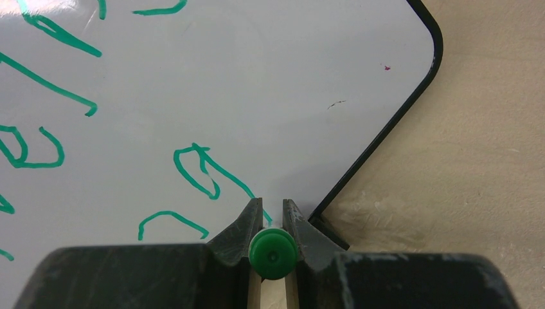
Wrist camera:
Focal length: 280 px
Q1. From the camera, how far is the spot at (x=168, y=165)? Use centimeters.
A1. 18.6 centimeters

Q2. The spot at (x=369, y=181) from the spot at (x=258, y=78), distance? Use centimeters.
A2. 10.4 centimeters

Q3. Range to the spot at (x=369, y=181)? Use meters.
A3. 0.197 meters

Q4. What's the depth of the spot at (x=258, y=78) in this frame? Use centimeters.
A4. 17.4 centimeters

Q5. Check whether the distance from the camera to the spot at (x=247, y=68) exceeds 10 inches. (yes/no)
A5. No

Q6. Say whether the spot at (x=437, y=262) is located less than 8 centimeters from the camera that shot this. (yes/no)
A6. Yes

